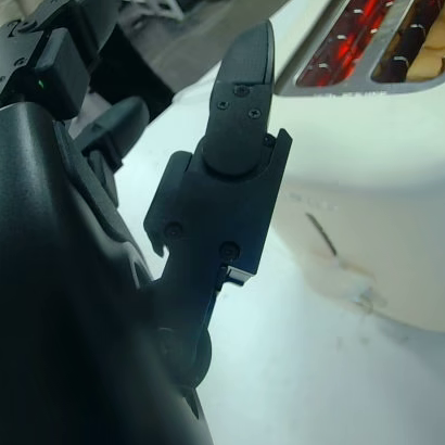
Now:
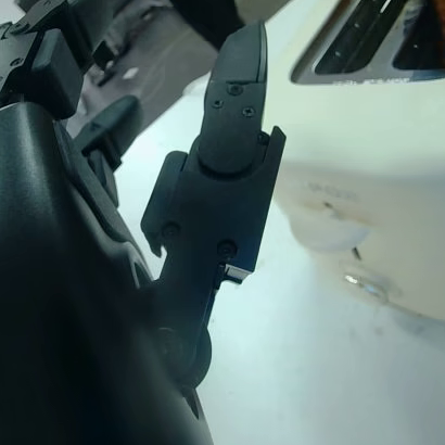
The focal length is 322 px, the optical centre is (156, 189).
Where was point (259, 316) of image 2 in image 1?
[248, 326]
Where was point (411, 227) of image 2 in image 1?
[393, 238]
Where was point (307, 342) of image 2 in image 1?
[295, 352]
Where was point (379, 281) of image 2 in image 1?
[364, 291]
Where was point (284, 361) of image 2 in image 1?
[272, 372]
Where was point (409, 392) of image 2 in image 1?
[396, 402]
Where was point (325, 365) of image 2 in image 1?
[312, 375]
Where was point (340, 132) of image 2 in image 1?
[321, 145]
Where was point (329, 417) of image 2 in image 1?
[317, 428]
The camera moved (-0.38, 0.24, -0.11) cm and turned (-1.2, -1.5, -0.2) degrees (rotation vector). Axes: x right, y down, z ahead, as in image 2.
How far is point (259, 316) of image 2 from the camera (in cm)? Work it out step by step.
In image 1: (248, 326)
Lens distortion: small
Without the rotation = (248, 326) rotated by (1.2, 1.5, 0.2) degrees = (256, 319)
Parallax in x = 256 − 259 = -3 px, too small to triangulate
Depth ≈ 27.5 cm
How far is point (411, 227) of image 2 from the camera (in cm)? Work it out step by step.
In image 1: (393, 238)
Lens distortion: small
Without the rotation = (393, 238) rotated by (1.2, 1.5, 0.2) degrees = (405, 233)
Parallax in x = 405 − 411 = -6 px, too small to triangulate
Depth ≈ 13.7 cm
